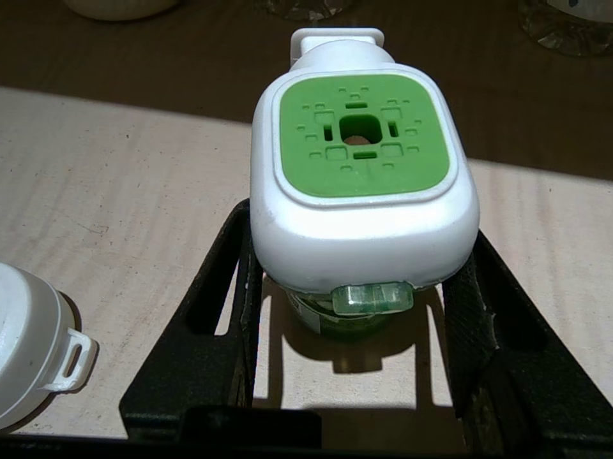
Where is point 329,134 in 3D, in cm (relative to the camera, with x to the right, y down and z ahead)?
(0.5, -2.0, 8.8)

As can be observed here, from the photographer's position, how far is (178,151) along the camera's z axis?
0.670 feet

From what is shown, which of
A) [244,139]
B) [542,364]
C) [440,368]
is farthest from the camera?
[244,139]

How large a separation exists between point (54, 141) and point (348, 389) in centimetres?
18.6

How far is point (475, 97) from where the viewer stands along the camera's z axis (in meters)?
0.22

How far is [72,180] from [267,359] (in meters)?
0.13

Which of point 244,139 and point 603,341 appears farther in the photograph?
point 244,139

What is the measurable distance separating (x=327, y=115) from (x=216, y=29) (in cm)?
20.3

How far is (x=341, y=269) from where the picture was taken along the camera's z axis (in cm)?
7.8

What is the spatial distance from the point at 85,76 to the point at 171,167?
91 millimetres

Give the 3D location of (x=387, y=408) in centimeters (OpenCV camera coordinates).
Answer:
(2.8, 6.2, 14.2)

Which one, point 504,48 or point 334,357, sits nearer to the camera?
point 334,357

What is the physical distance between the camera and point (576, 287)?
0.16 metres

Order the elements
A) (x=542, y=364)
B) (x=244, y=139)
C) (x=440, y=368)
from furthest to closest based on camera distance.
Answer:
(x=244, y=139) → (x=440, y=368) → (x=542, y=364)

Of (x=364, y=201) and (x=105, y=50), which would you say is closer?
(x=364, y=201)

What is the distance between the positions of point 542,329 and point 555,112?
0.18 m

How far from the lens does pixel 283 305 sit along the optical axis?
0.543 feet

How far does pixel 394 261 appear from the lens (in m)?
0.08

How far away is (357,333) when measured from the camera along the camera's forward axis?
15.7 centimetres

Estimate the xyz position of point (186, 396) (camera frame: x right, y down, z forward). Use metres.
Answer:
(-0.019, 0.027, 0.066)

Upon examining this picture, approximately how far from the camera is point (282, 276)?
81mm

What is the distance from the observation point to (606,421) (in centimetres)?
6.2

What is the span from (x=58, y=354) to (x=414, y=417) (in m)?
0.12
